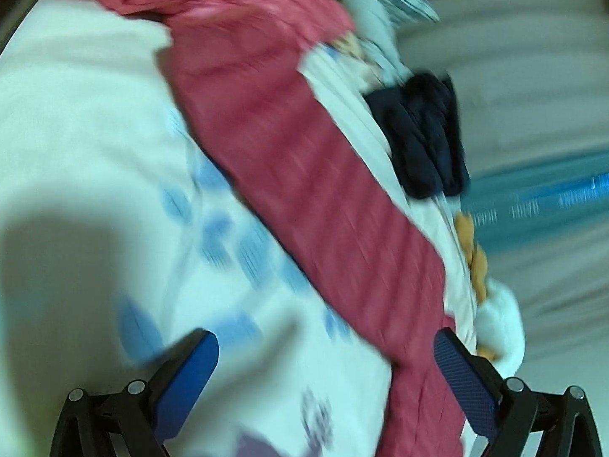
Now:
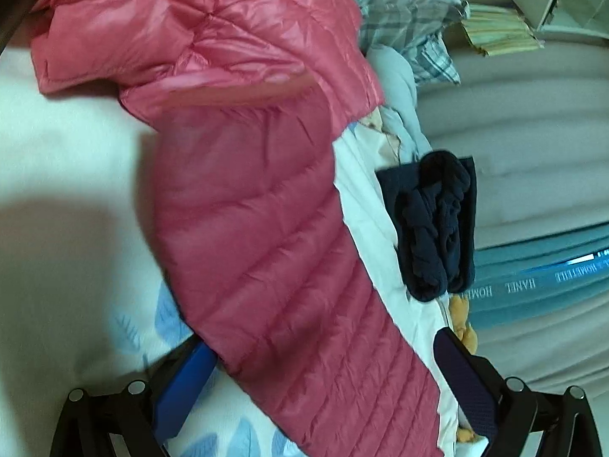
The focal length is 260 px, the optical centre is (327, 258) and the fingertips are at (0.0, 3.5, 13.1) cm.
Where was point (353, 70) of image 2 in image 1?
[319, 1]
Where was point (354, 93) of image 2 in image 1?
[323, 16]
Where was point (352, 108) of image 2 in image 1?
[325, 26]
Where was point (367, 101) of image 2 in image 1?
[334, 23]
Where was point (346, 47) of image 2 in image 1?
out of view
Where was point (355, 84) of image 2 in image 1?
[322, 10]
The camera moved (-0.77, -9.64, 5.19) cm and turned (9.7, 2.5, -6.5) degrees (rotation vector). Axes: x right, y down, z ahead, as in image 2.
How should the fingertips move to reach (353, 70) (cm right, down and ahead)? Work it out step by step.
Same point in image 1: (319, 1)
Lens distortion: too large to triangulate
Depth ≈ 17.8 cm
Right of the camera ≈ 2.2 cm
Down from the camera ≈ -16.0 cm
From the fingertips = (right, down, depth) - fingertips = (2.2, -16.0, 17.8) - (0.0, 3.5, 13.1) = (2.2, -19.5, 4.7) cm
Between the fingers? no
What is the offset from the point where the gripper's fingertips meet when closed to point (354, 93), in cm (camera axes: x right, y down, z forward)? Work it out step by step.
Same point in image 1: (323, 16)
Lens distortion: too large to triangulate
Depth ≈ 18.5 cm
Right of the camera ≈ 2.3 cm
Down from the camera ≈ -13.8 cm
From the fingertips = (right, down, depth) - fingertips = (2.3, -13.8, 18.5) - (0.0, 3.5, 13.1) = (2.3, -17.3, 5.4) cm
Between the fingers? no
